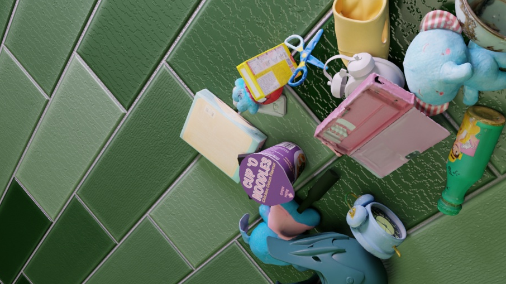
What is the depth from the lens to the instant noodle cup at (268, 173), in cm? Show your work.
Opposite edges: (238, 159), (306, 159)
Actual size across the view: about 14.9 cm
Apparent size = 306 - 238 = 68 px
Focal length: about 510 px
Depth = focal length * actual size / apparent size = 510 * 14.9 / 68 = 111.8 cm
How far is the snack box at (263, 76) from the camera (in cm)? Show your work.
Opposite edges: (245, 84), (293, 58)
Actual size across the view: about 10.9 cm
Apparent size = sqrt((293 - 245)^2 + (84 - 58)^2) = 55 px
Depth = focal length * actual size / apparent size = 510 * 10.9 / 55 = 101.1 cm
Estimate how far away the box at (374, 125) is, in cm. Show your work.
Opposite edges: (337, 155), (404, 89)
Actual size across the view: about 17.8 cm
Apparent size = sqrt((404 - 337)^2 + (155 - 89)^2) = 94 px
Depth = focal length * actual size / apparent size = 510 * 17.8 / 94 = 96.6 cm
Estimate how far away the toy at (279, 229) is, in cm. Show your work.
Opposite edges: (238, 223), (319, 223)
Actual size across the view: about 19.1 cm
Apparent size = 319 - 238 = 81 px
Depth = focal length * actual size / apparent size = 510 * 19.1 / 81 = 120.3 cm
